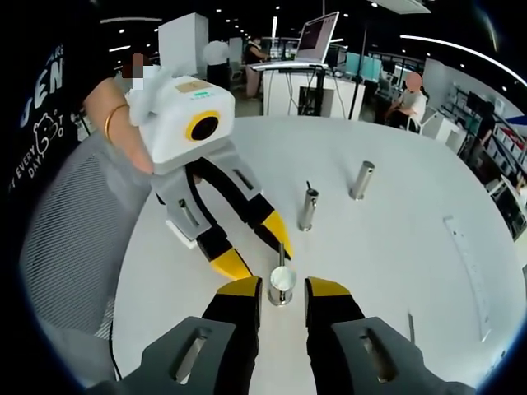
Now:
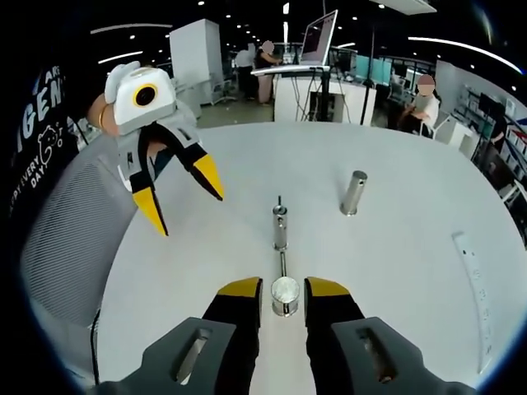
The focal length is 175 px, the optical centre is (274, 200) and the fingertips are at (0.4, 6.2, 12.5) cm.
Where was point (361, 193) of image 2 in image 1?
[368, 181]
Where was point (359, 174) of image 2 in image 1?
[368, 164]
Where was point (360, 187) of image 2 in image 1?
[369, 175]
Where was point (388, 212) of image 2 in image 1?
[389, 198]
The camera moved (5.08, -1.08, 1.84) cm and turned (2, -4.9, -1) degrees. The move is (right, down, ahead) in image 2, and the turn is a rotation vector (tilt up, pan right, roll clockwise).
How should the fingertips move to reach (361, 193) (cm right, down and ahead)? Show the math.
Match in image 1: (368, 181)
Lens distortion: too large to triangulate
Depth by eye ~ 20.8 cm
Right of the camera ~ 11.3 cm
Down from the camera ~ -0.9 cm
From the fingertips = (right, down, depth) - fingertips = (11.3, -0.9, 20.8) - (0.4, 6.2, 12.5) = (10.9, -7.1, 8.3) cm
Between the fingers? no
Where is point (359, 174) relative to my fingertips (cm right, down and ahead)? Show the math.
Match in image 1: (368, 164)
Lens distortion: too large to triangulate
Depth by eye ~ 19.6 cm
Right of the camera ~ 10.5 cm
Down from the camera ~ -3.2 cm
From the fingertips = (right, down, depth) - fingertips = (10.5, -3.2, 19.6) - (0.4, 6.2, 12.5) = (10.1, -9.4, 7.1) cm
Between the fingers? no
